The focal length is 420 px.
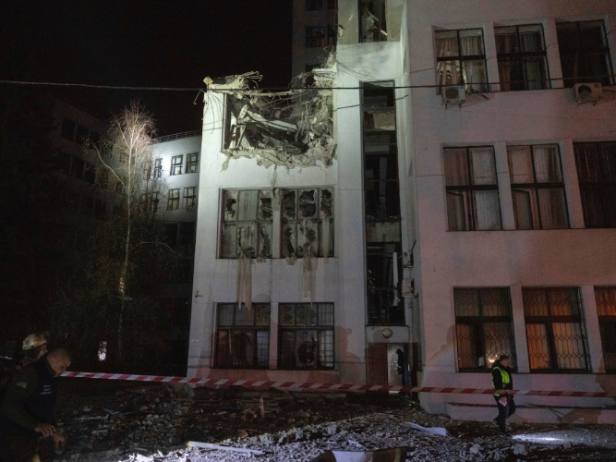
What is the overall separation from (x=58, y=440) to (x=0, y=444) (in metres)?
0.55

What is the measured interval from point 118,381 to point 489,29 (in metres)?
17.8

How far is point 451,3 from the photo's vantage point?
13.5 meters

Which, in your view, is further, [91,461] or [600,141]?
[600,141]

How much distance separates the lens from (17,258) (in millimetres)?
22069

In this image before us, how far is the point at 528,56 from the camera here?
13.3 meters

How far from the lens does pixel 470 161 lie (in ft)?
42.2

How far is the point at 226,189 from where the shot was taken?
1761 centimetres

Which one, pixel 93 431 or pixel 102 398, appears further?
pixel 102 398

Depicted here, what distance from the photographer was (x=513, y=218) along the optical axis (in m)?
12.2

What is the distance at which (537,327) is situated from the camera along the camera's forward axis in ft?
37.8

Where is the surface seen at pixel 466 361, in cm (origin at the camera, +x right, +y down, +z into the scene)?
(433, 356, 1151)

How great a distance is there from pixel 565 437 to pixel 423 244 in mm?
5564

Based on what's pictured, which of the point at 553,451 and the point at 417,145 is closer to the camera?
the point at 553,451

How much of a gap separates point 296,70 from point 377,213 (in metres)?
20.5

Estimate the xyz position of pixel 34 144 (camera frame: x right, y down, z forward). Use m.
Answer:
(-15.75, -4.98, 24.16)

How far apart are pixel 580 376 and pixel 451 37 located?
10.6 meters

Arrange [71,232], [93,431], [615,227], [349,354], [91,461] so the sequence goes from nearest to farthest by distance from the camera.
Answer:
[91,461], [93,431], [615,227], [349,354], [71,232]

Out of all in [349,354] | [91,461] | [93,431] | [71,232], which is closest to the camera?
[91,461]

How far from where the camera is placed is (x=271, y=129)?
1847 cm

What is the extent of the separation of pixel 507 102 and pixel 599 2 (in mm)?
4312

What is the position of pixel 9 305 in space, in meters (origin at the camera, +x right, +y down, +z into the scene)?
(-15.34, 3.82, 21.55)

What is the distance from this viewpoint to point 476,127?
12735 mm
